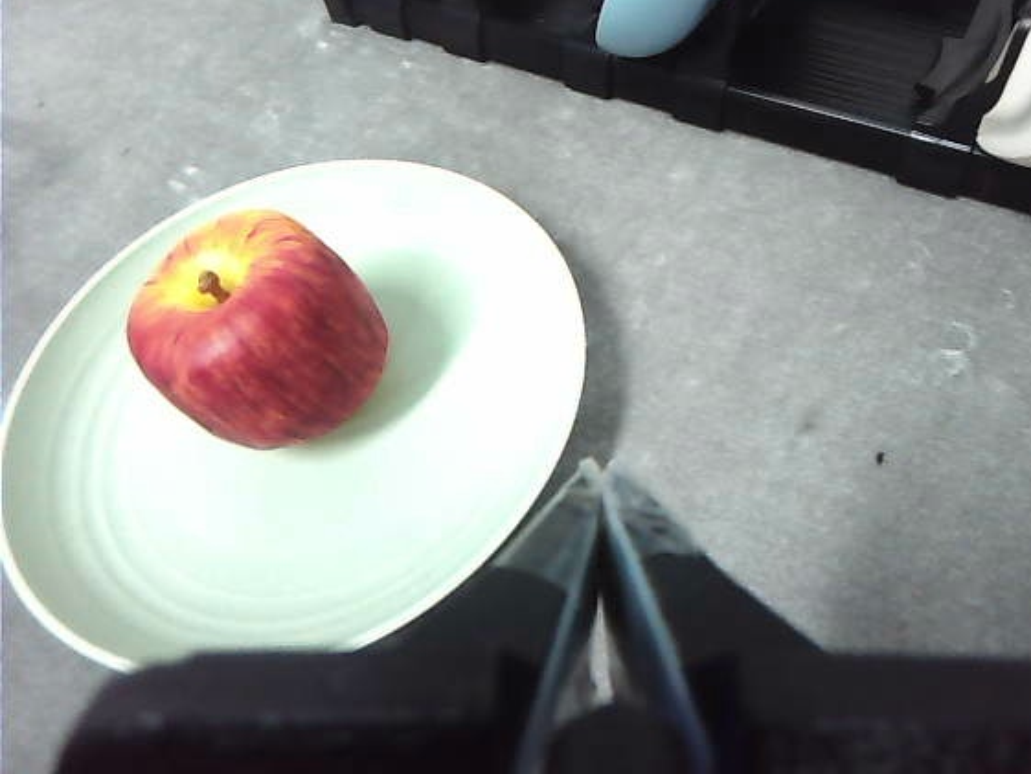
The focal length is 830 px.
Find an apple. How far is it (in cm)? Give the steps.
Position in the image: (254, 328)
Edges: (168, 254), (351, 413)
Size in the image = √((351 - 168)² + (413 - 254)²) = 242 px
True size ≈ 7.3 cm
Distance from the camera = focal length × true size / size in the image = 830 × 7.3 / 242 = 25.0 cm
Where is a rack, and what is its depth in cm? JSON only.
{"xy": [872, 65], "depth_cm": 36.4}
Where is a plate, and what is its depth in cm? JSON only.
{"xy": [160, 543], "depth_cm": 26.6}
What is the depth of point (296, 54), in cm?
41.7
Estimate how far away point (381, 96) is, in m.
0.392
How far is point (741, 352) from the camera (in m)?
0.294
